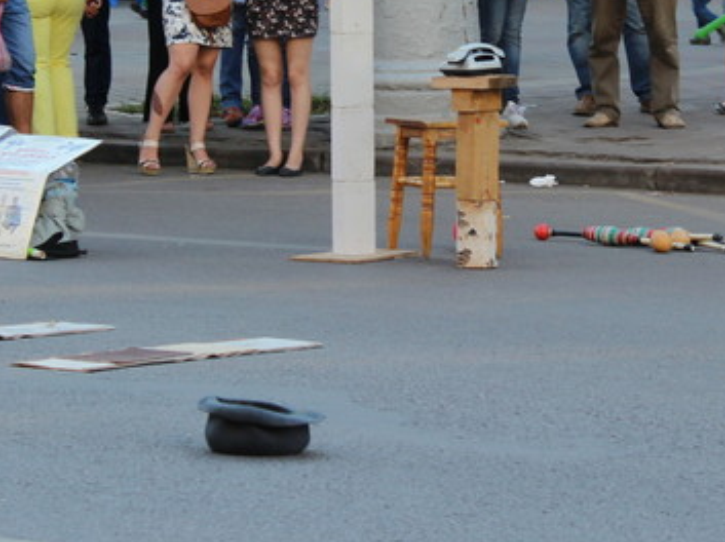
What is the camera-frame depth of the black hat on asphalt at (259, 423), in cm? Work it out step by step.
Edge pixels: (200, 410), (319, 418)
Real size parallel to the image plane: about 30.7 cm
Apparent size = sqrt((319 - 200)^2 + (418 - 410)^2) = 119 px
Focal length: about 2600 px
Distance = focal length * real size / apparent size = 2600 * 30.7 / 119 = 670.8 cm
